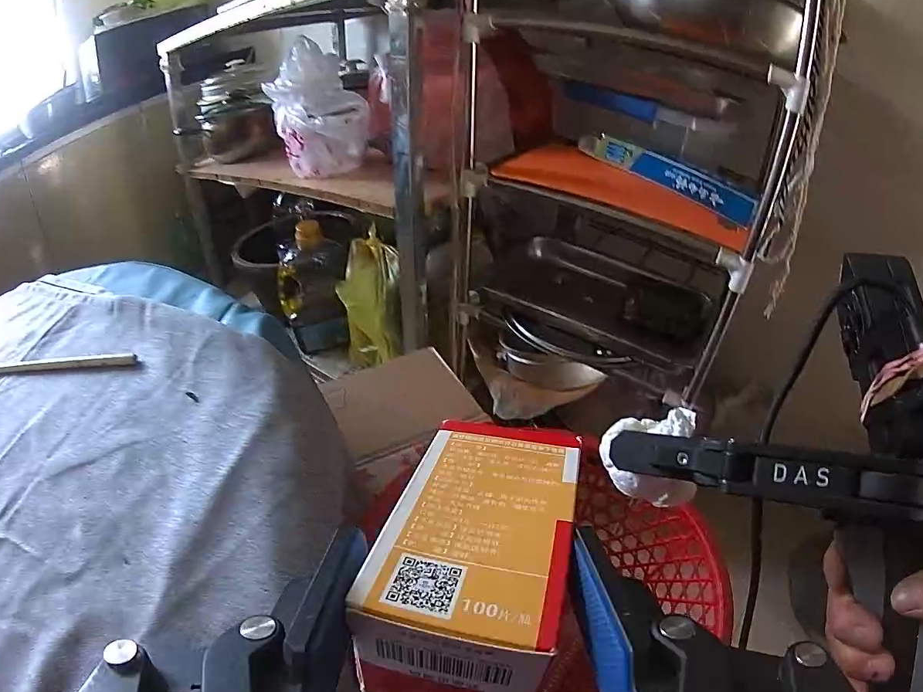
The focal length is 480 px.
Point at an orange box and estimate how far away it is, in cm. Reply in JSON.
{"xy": [455, 598], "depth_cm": 9.4}
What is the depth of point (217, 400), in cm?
27.5
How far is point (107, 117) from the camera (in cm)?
91.2
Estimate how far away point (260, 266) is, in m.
0.834
